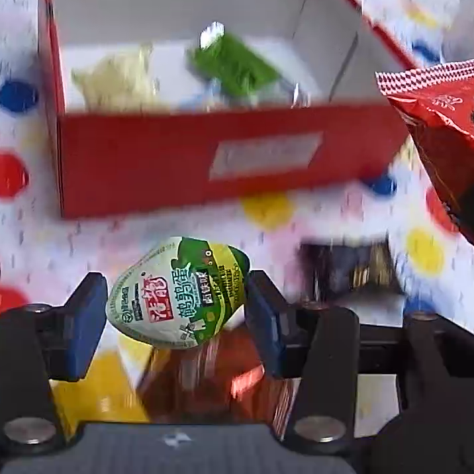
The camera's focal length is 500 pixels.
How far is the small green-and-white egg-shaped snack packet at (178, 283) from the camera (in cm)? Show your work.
True size ≈ 3.6 cm
Edges: (166, 349), (187, 237)
Size in pixels = √((187 - 166)² + (349 - 237)²) = 114 px
Depth = focal length × true size / size in pixels = 500 × 3.6 / 114 = 15.8 cm
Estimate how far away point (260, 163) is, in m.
0.345
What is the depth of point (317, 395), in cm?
6.9
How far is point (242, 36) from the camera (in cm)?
52.0
